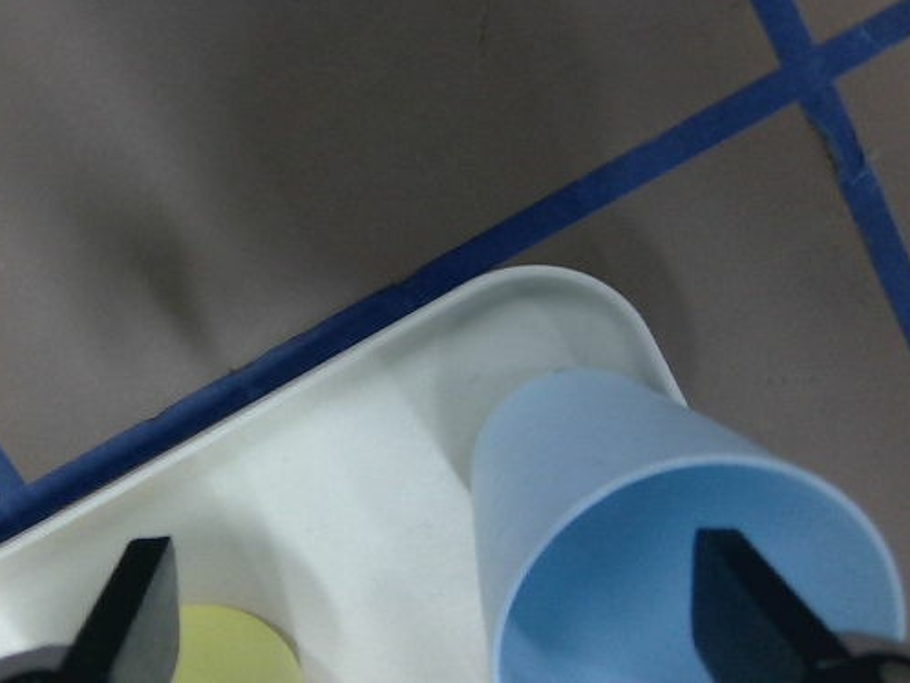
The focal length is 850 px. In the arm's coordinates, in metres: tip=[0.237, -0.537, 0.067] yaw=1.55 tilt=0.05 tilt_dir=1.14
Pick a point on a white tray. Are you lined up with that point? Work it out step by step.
White tray: at (377, 430)
Going straight down, the gripper lands at: (397, 422)
Offset right in the picture ≈ -0.006 m
Offset up in the picture ≈ -0.002 m
Picture right, in the arm's axes = (cos(yaw), sin(yaw)) = (cos(1.55), sin(1.55)) = (0.021, 1.000)
Picture up, in the arm's axes = (-sin(yaw), cos(yaw)) = (-1.000, 0.021)
Move = offset right * picture right + offset up * picture up = -0.006 * (0.021, 1.000) + (-0.002) * (-1.000, 0.021) = (0.002, -0.006) m
Target = tip + move = (0.237, -0.537) + (0.002, -0.006) = (0.239, -0.543) m
Length of the move = sqrt(0.002^2 + (-0.006)^2) = 0.006 m
Lined up (within 0.02 m)? 0.006 < 0.02, so yes
